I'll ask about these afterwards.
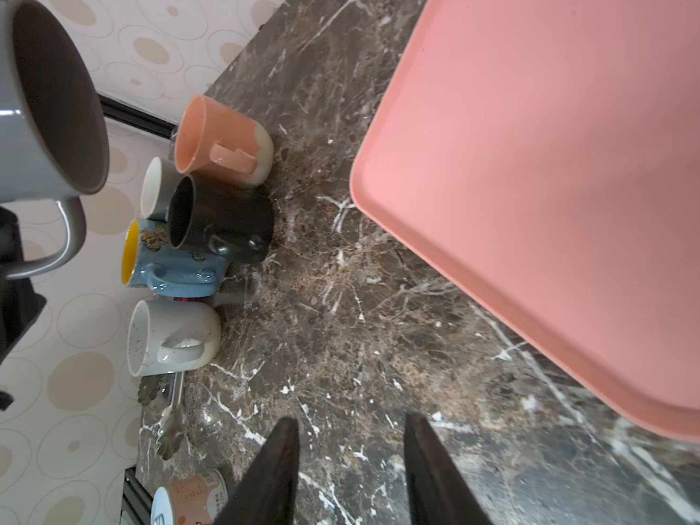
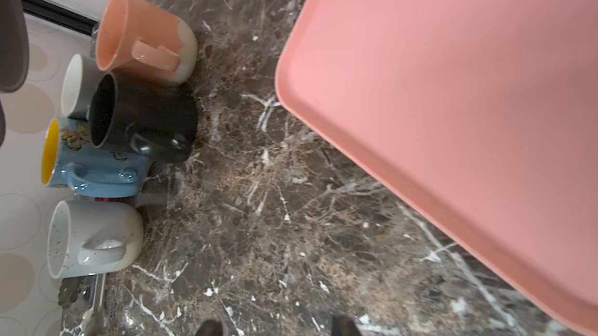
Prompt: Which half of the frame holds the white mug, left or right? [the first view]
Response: left

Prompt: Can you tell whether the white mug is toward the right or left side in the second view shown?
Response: left

